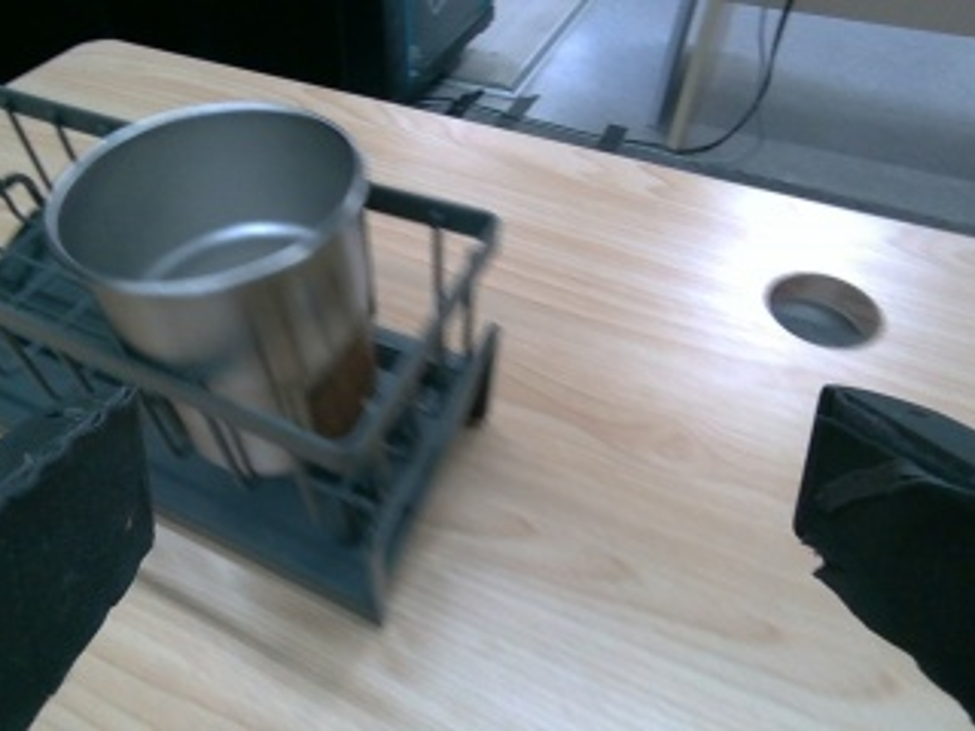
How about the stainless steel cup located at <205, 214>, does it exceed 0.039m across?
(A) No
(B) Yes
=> B
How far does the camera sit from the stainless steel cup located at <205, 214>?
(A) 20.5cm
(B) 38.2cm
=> A
